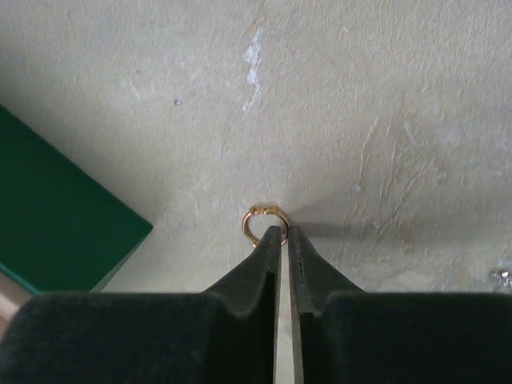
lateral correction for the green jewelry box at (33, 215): Left.
